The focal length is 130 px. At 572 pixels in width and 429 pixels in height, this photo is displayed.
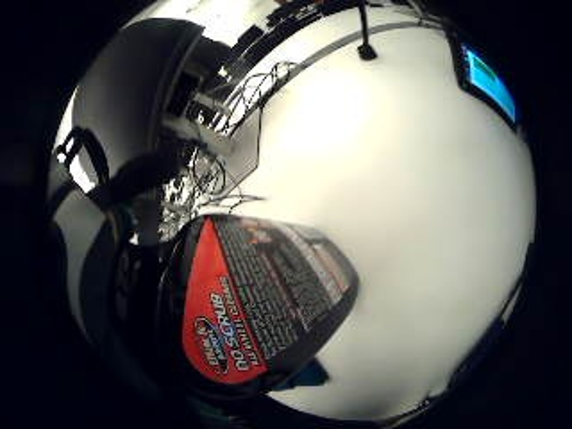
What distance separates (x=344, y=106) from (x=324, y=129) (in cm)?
4.6

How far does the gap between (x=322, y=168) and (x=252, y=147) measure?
18.6 cm

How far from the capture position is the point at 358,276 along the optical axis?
11.3 centimetres

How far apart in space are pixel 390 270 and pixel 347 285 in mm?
44

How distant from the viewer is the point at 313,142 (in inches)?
7.06

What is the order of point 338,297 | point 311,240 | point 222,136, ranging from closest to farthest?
point 338,297, point 311,240, point 222,136

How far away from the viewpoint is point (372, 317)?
0.092m

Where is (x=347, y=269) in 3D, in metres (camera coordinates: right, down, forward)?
(0.052, 0.057, 0.110)

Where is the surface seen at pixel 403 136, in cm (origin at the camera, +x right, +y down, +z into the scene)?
(11.5, -7.2, 10.1)

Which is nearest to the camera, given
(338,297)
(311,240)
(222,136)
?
(338,297)

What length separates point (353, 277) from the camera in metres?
0.105

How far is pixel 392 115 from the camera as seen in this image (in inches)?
4.25

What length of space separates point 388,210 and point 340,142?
0.099 meters

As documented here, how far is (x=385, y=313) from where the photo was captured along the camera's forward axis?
3.35 inches

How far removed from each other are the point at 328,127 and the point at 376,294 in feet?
0.674

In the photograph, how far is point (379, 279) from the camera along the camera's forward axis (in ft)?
0.325

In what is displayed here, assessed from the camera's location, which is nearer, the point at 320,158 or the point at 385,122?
the point at 385,122

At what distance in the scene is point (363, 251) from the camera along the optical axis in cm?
11.6

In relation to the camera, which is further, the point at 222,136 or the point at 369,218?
the point at 222,136

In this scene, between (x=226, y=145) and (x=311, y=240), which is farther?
(x=226, y=145)

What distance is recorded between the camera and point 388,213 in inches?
4.17

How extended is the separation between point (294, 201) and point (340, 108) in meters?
0.150

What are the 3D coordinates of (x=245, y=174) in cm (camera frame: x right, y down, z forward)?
(-9.4, -6.8, 27.2)
